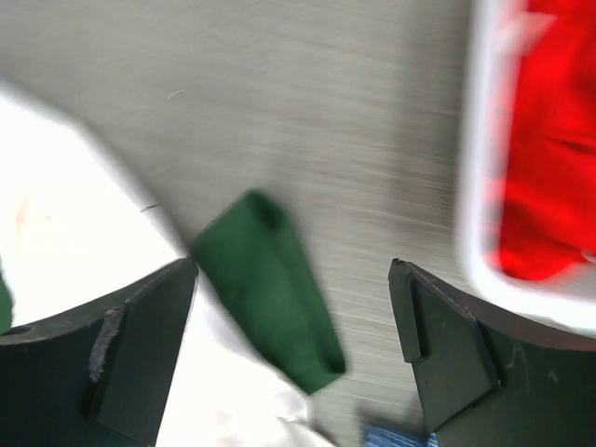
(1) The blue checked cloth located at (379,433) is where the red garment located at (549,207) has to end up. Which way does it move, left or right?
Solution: left
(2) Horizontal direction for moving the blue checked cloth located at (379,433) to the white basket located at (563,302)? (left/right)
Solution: right
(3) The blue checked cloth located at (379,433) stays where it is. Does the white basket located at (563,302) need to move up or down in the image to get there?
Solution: down
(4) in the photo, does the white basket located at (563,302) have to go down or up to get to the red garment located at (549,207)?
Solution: up
